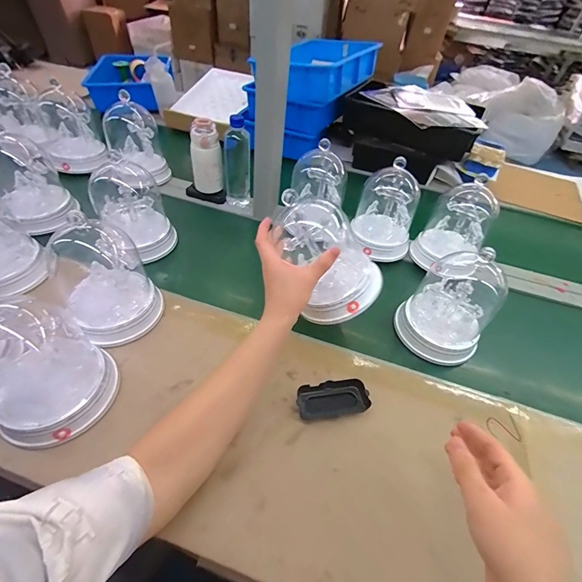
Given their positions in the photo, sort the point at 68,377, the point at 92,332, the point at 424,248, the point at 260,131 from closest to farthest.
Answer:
the point at 68,377 < the point at 92,332 < the point at 260,131 < the point at 424,248

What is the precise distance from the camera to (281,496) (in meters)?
0.424

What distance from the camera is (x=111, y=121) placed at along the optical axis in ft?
2.636

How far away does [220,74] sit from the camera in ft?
3.988

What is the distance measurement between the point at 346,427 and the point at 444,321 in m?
0.261

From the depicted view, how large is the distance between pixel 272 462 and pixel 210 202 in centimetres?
65.9

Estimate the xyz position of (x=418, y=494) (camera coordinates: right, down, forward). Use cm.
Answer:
(16.4, 26.1, 41.5)

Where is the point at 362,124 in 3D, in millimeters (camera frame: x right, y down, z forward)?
(254, -593, 1154)

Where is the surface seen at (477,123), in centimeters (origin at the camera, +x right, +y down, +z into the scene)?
(54.3, -48.7, 94.0)

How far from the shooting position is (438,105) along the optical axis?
3.226ft

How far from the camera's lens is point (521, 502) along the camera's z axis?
272 millimetres

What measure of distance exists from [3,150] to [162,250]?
0.362m

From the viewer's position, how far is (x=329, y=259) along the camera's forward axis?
453 millimetres

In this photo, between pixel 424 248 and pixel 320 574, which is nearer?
pixel 320 574

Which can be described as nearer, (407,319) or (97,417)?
(97,417)

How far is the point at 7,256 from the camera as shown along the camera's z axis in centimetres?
58.5

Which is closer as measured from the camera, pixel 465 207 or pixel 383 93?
pixel 465 207

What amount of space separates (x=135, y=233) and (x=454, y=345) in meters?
0.660

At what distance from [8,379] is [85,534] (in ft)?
0.991

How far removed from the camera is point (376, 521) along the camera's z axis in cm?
40.7

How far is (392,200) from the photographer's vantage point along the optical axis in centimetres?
75.9

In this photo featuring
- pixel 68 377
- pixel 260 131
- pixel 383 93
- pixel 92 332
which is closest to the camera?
pixel 68 377

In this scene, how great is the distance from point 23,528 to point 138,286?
0.379m
